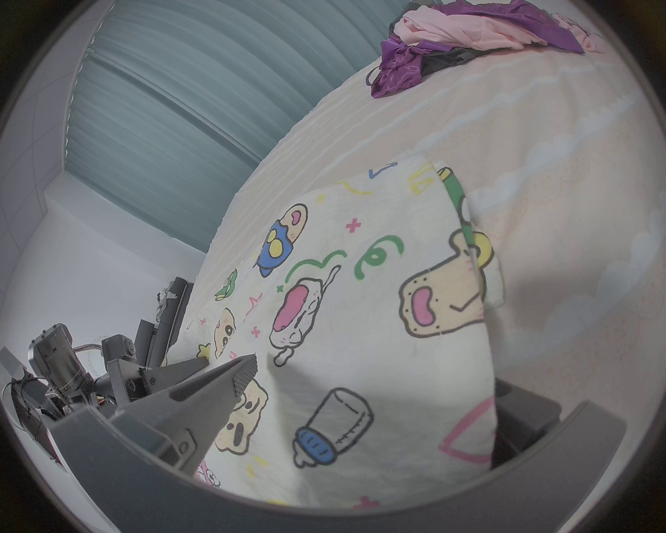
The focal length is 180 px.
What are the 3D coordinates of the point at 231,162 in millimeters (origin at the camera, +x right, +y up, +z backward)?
(-866, 904, -1285)

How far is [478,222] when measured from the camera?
8.3 cm

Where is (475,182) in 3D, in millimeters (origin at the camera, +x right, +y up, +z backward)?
(83, 49, -80)

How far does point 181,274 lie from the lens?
182.7 cm

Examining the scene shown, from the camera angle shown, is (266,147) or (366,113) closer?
(366,113)

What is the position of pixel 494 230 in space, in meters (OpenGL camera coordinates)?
(0.077, 0.017, -0.066)

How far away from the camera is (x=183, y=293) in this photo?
177.3 centimetres

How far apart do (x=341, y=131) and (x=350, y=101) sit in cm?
19.6

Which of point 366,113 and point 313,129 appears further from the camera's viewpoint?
point 313,129

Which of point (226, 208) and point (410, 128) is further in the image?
point (226, 208)

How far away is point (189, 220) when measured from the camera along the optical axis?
1.664m

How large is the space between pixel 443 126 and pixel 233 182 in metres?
1.786

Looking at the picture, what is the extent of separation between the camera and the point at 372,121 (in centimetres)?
20.3

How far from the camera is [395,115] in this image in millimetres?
170

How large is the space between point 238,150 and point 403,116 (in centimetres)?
158.1

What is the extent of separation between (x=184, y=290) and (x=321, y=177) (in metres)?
2.402

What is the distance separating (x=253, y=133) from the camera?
114.0cm

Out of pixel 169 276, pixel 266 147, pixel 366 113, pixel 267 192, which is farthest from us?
pixel 169 276

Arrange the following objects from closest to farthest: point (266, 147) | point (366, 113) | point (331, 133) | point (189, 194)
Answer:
point (366, 113)
point (331, 133)
point (266, 147)
point (189, 194)

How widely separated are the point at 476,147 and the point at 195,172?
1964 millimetres

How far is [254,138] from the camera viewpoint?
1.176m

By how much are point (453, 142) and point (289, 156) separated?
468mm

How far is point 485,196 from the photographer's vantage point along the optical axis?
7.4 cm
